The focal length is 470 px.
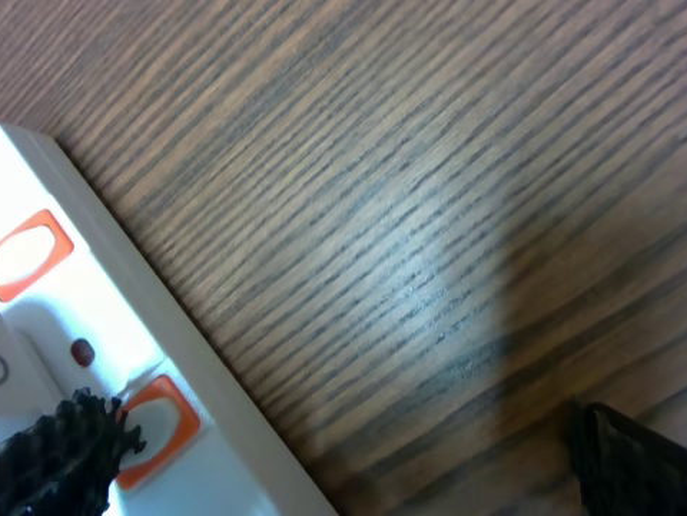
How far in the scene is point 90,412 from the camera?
0.276 ft

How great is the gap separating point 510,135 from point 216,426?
94 millimetres

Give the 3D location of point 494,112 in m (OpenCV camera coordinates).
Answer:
(0.035, -0.034, 0.106)

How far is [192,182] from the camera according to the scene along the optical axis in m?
0.131

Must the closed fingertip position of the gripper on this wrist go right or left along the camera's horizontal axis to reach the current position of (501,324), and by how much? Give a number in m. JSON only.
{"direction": "right", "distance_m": 0.034}

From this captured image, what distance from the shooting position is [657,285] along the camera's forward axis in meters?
0.095

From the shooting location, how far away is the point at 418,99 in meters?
0.112

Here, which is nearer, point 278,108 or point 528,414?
point 528,414

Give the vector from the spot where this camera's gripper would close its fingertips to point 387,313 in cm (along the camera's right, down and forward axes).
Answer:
(0.9, -2.1, 1.8)

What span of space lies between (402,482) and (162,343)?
66mm

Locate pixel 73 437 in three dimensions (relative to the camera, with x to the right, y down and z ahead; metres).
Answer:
(-0.045, 0.030, 0.078)

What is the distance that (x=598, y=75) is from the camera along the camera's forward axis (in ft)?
0.326

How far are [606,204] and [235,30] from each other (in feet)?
0.344

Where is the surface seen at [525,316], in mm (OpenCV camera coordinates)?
(41, 13, 103)

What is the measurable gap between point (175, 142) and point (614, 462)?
0.426 ft

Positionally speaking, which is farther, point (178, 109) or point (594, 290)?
point (178, 109)

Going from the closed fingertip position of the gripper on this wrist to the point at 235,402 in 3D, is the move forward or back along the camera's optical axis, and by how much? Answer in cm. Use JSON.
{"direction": "forward", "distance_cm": 2.1}

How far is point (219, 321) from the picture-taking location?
127 mm

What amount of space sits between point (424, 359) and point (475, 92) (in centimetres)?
6.4

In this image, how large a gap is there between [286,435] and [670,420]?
3.41 inches

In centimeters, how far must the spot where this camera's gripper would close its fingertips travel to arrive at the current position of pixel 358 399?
1.9

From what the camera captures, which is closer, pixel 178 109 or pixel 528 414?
pixel 528 414

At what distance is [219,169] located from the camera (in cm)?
12.8

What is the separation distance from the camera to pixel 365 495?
0.369 feet

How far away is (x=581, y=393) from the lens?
0.098m
